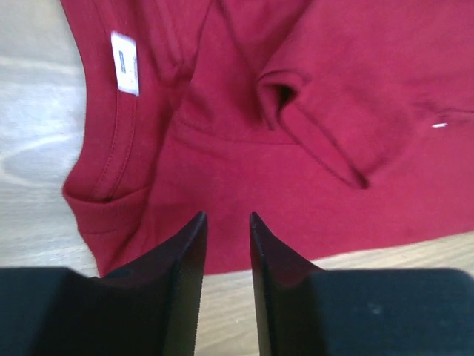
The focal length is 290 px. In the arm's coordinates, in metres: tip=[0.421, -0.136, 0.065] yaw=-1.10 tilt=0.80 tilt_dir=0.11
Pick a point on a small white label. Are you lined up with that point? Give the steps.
Small white label: pixel (124, 46)
Going straight down, the gripper lands at: (209, 204)
Offset right in the image ~ -0.045 m
Offset up in the image ~ 0.089 m
Image right, in the arm's axes = (cos(yaw), sin(yaw)) = (cos(-1.10), sin(-1.10)) = (0.454, -0.891)
Image up, in the arm's axes = (-sin(yaw), cos(yaw)) = (0.891, 0.454)
Move = offset right * image right + offset up * image up = -0.045 * (0.454, -0.891) + 0.089 * (0.891, 0.454) = (0.059, 0.081) m
Target = tip + move = (0.421, -0.136) + (0.059, 0.081) = (0.480, -0.055) m
Distance to move = sqrt(0.059**2 + 0.081**2) = 0.100 m
Lined up (within 0.02 m)? 0.100 >= 0.02, so no
